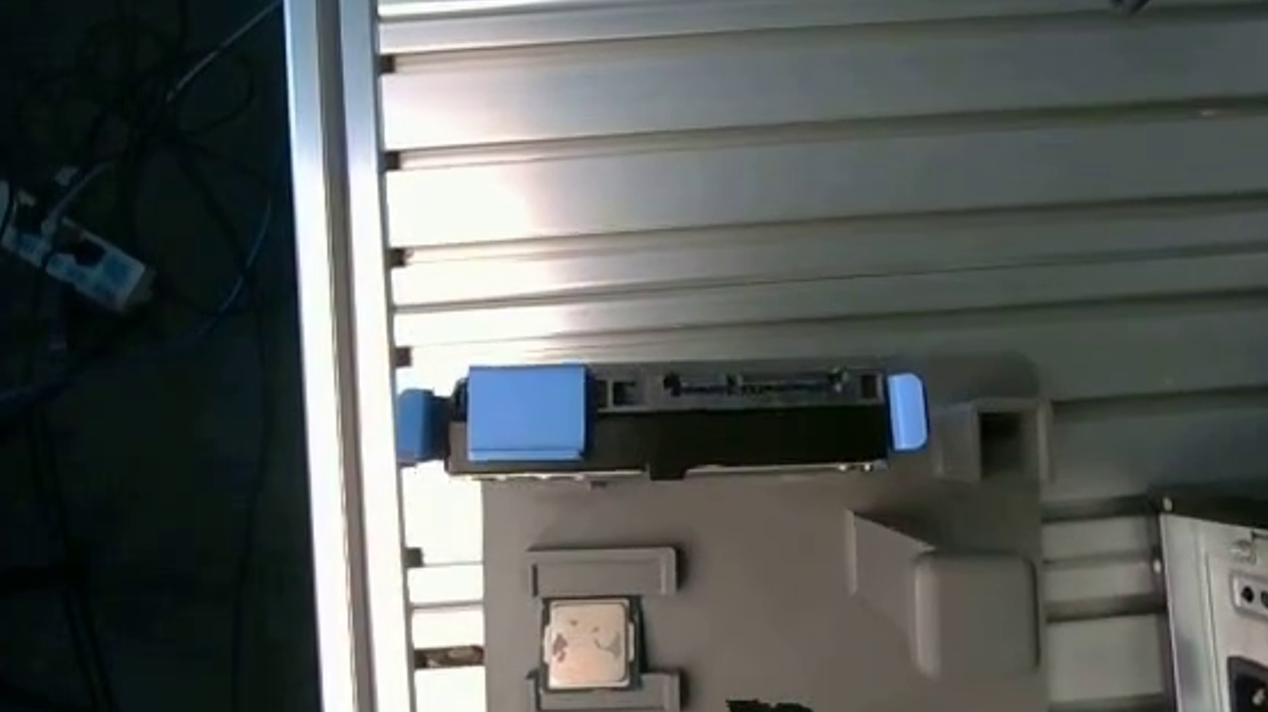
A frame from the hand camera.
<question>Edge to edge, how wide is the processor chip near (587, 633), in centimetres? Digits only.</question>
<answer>3.4</answer>
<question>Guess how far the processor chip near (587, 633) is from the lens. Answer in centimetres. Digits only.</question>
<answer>34.1</answer>
